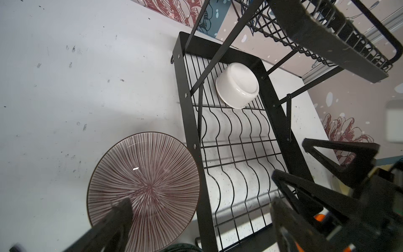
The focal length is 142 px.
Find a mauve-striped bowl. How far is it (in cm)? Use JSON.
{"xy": [144, 187], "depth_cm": 19.1}
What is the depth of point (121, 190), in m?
0.174
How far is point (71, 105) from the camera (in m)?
0.233
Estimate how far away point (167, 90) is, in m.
0.328
